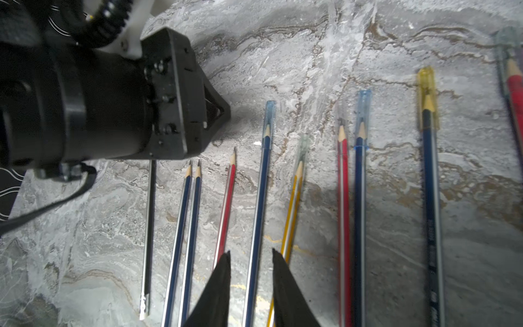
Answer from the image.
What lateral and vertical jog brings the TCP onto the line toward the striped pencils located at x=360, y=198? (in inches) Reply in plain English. 3 inches to the right and 0 inches up, roughly.
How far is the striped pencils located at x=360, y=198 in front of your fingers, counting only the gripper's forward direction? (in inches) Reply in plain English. About 2 inches along the axis.
